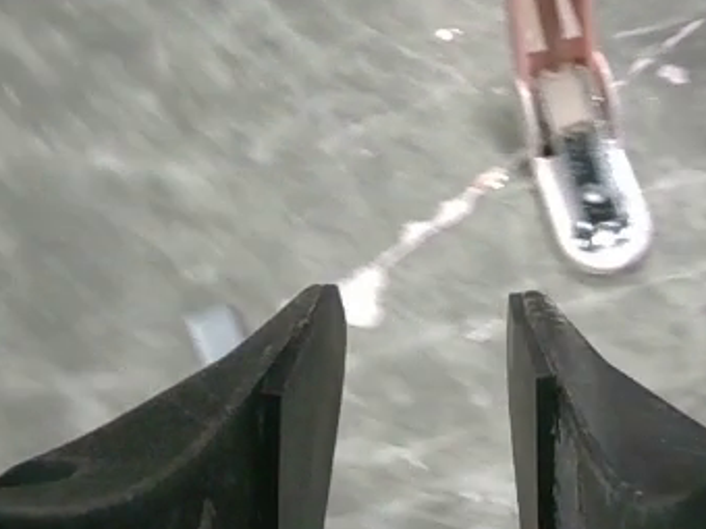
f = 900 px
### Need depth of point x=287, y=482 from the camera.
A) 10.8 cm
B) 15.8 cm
A

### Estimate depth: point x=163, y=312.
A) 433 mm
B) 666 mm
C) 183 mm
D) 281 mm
D

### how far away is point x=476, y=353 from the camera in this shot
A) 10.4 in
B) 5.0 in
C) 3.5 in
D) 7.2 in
A

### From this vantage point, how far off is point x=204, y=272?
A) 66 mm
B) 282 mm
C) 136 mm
B

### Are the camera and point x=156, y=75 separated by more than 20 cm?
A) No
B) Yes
B

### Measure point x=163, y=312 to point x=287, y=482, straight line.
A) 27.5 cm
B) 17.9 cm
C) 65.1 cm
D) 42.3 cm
B

